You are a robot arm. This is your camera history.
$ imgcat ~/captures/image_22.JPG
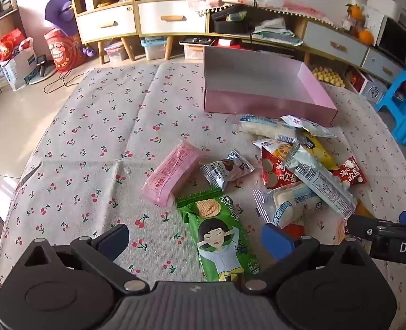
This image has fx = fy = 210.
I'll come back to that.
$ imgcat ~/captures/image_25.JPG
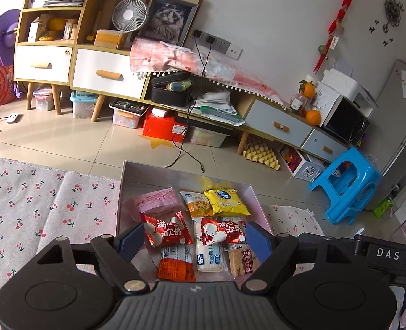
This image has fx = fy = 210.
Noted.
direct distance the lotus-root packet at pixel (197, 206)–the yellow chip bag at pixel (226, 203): 49 mm
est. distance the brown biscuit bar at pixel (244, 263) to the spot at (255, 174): 966 mm
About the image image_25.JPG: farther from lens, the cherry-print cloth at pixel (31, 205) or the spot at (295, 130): The spot at (295, 130)
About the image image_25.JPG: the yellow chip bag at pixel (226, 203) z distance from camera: 334 mm
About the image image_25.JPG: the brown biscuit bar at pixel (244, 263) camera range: 254 mm
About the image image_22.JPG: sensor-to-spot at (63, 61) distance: 1068 mm
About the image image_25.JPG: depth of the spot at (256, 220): 361 mm
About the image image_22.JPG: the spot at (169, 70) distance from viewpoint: 428 mm
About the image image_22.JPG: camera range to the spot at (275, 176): 247 mm
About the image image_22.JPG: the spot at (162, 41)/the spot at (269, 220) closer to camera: The spot at (269, 220)
